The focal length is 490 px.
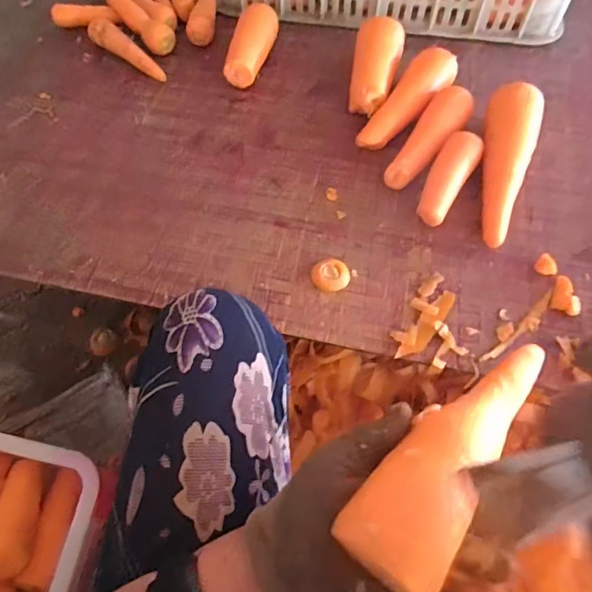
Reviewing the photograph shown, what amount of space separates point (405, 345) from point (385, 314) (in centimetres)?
3.7

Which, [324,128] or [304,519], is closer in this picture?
[304,519]

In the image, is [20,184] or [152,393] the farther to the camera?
[20,184]

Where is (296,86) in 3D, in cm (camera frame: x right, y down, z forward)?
(0.0, -28.5, 65.8)

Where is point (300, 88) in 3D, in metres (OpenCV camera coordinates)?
(0.005, -0.279, 0.654)

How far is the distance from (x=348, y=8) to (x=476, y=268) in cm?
43.4

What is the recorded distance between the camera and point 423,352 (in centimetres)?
46.8

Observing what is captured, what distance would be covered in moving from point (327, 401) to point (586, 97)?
511 mm

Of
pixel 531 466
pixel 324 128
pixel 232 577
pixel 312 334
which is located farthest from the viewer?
pixel 324 128

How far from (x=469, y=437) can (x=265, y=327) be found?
0.173m

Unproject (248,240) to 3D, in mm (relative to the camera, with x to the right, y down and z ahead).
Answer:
(-52, -61, 531)

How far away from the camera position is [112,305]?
0.866 m

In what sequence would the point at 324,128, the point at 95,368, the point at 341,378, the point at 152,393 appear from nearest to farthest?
the point at 152,393 < the point at 341,378 < the point at 324,128 < the point at 95,368

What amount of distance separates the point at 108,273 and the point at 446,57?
468 mm

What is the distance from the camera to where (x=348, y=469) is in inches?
12.19

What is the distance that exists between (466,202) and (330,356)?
22.7 centimetres

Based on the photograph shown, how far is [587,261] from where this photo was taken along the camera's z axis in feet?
1.702

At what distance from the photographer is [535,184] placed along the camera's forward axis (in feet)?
1.860

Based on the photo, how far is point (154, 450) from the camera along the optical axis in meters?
0.345

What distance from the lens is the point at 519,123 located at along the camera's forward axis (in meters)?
0.544

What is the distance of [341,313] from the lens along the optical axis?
0.488m

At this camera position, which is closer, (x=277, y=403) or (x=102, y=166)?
(x=277, y=403)

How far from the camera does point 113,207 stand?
1.796ft
